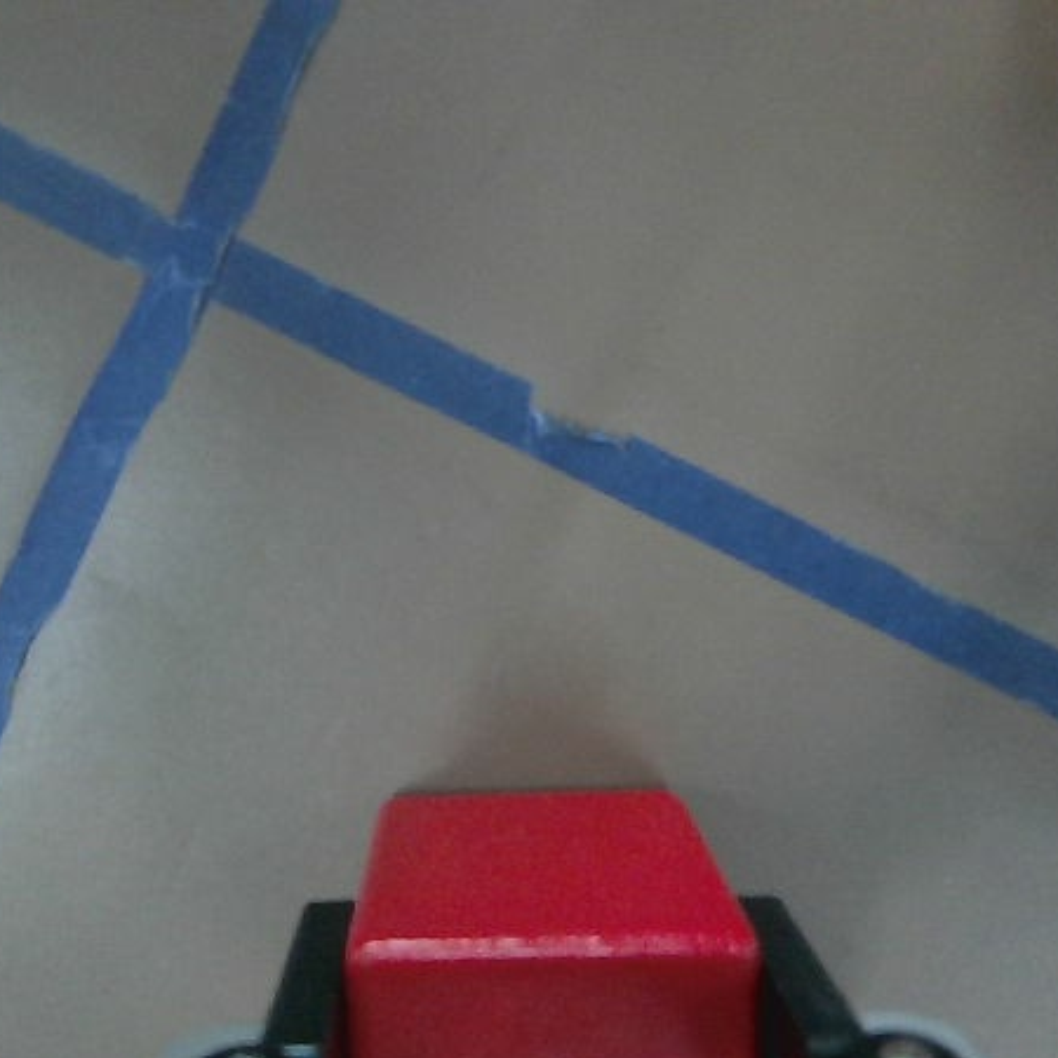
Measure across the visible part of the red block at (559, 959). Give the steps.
Physical span ~ 4.9 cm
Edges: (349, 959), (758, 959)
Span in pixels = 758 - 349 = 409 px
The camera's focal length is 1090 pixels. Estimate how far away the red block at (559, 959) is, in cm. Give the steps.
Distance = focal length * physical span / span in pixels = 1090 * 4.9 / 409 = 13.1 cm
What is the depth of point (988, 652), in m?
0.171
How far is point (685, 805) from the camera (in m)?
0.176
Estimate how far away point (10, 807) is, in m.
0.177
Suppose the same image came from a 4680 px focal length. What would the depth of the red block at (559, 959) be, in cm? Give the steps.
Distance = focal length * physical span / span in pixels = 4680 * 4.9 / 409 = 56.1 cm
